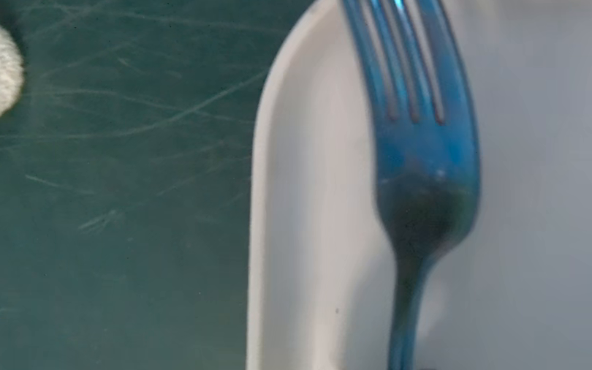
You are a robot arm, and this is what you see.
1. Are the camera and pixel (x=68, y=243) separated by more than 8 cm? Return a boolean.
True
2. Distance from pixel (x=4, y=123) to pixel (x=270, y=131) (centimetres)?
approx 9.2 cm
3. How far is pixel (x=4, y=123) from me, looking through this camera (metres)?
0.148 m, roughly.
